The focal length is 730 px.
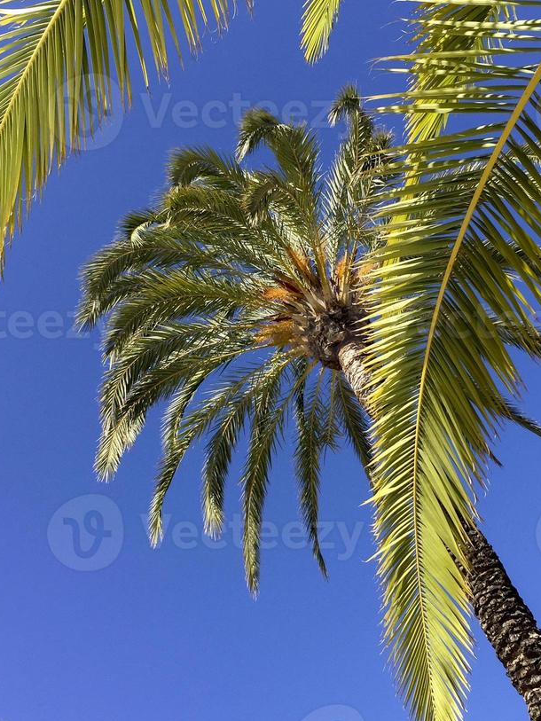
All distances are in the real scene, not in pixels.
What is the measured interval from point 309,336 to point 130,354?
2416 millimetres

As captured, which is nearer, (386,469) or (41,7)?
(41,7)

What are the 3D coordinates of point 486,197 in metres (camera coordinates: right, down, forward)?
(0.95, -0.72, 3.16)

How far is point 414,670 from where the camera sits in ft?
13.4

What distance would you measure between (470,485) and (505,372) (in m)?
0.58

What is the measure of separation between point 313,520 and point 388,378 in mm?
8481

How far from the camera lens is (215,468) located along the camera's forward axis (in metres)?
11.4

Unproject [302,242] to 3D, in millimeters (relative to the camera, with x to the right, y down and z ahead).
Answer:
(460, -1676, 10307)

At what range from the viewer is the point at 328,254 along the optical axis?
1031 cm

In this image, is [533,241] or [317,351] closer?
[533,241]

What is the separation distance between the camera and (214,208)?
9706 mm

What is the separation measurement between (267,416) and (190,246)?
3009 millimetres

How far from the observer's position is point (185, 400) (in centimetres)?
1121

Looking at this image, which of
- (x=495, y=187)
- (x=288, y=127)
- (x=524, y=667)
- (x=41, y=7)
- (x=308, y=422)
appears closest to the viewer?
(x=41, y=7)

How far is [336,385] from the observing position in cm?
1158

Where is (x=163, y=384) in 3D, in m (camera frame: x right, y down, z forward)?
(-1.48, 0.33, 10.16)

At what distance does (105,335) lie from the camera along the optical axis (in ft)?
32.7

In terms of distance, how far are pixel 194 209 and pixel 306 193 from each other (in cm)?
152

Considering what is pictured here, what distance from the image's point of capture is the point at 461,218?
3222 mm

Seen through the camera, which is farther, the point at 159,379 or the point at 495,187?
the point at 159,379

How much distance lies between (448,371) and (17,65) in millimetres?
2269

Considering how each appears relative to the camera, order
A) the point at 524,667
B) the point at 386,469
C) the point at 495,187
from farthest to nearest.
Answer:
the point at 524,667 → the point at 386,469 → the point at 495,187

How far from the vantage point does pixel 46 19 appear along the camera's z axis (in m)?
2.64
